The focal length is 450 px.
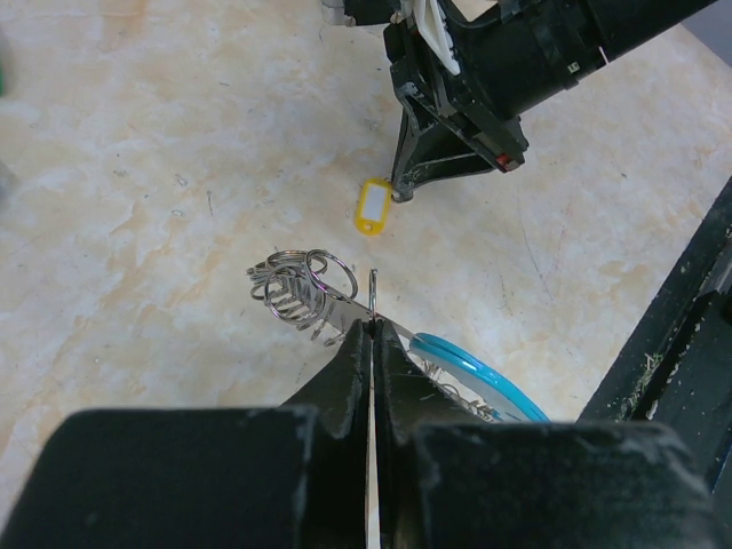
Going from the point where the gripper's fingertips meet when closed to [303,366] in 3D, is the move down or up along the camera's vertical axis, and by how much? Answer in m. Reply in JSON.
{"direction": "down", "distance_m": 0.038}

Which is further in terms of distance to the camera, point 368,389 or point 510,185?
point 510,185

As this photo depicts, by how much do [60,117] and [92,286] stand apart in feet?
0.41

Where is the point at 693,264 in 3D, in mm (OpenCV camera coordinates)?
(300, -10, 411)

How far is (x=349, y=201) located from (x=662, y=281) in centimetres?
27.9

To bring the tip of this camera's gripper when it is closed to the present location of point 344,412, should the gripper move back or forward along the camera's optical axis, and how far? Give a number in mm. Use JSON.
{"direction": "back", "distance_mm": 72}

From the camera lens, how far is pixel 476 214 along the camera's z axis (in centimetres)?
35.7

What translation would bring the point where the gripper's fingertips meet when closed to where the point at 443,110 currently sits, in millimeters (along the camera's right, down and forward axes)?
(35, -102, 74)

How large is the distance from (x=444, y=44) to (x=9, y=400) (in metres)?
0.29

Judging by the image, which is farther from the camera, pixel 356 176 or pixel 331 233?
pixel 356 176

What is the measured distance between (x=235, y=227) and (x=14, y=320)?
13.3 centimetres

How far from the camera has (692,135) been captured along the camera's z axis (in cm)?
47.0

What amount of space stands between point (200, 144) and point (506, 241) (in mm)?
241

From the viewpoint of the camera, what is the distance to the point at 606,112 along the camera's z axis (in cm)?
44.7

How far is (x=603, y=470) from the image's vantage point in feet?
0.10

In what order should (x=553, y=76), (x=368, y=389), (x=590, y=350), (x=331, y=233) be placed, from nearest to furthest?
(x=368, y=389) → (x=553, y=76) → (x=331, y=233) → (x=590, y=350)

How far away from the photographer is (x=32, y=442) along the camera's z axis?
0.751ft

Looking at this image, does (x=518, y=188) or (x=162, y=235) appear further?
(x=518, y=188)

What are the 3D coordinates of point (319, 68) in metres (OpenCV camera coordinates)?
(-0.043, -0.172, 0.370)

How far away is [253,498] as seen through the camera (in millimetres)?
30

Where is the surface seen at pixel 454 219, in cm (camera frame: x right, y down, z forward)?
(6.5, -4.4, 35.0)

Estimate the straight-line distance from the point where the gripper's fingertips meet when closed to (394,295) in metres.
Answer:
0.16

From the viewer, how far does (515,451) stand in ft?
0.10

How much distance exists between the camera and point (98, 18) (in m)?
0.33

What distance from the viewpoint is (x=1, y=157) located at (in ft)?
0.91

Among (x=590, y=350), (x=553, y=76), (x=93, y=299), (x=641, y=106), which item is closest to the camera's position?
(x=553, y=76)
